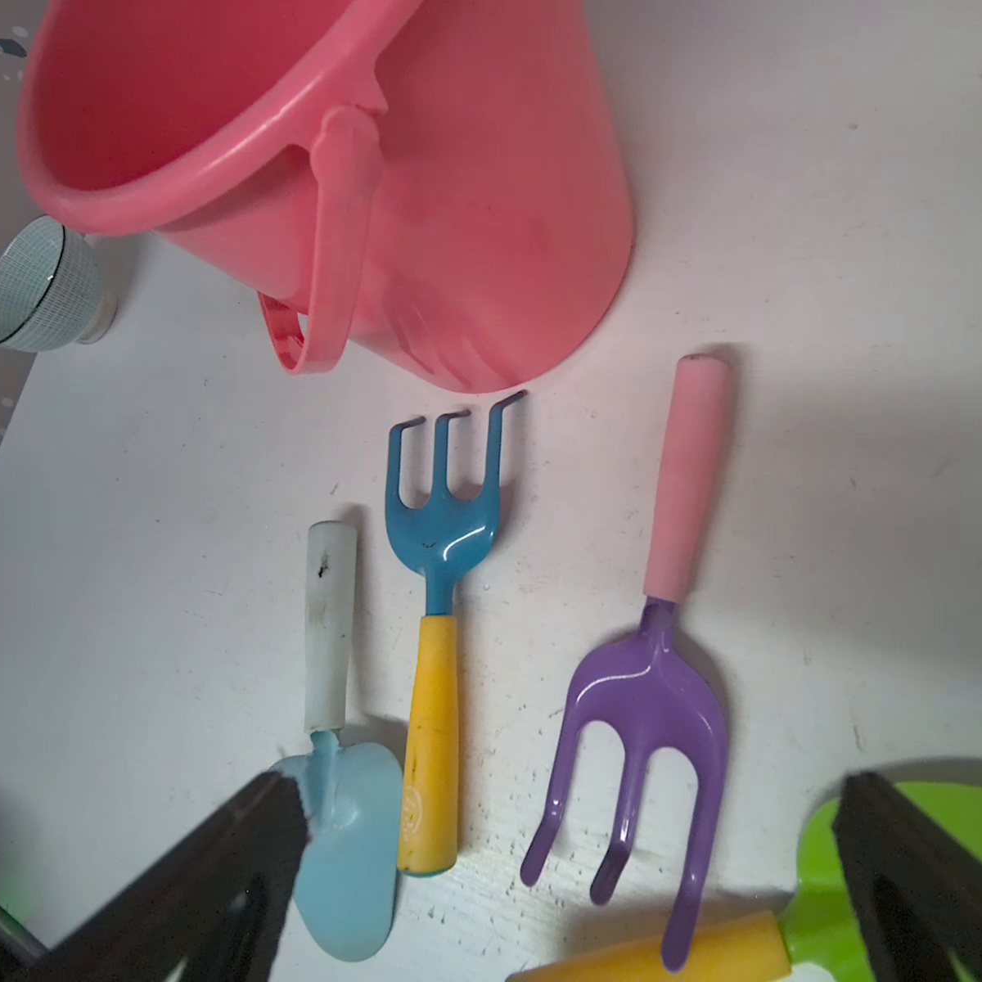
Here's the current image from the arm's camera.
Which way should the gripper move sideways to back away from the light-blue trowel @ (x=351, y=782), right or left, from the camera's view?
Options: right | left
right
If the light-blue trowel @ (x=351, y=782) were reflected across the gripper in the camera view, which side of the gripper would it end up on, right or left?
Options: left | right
right
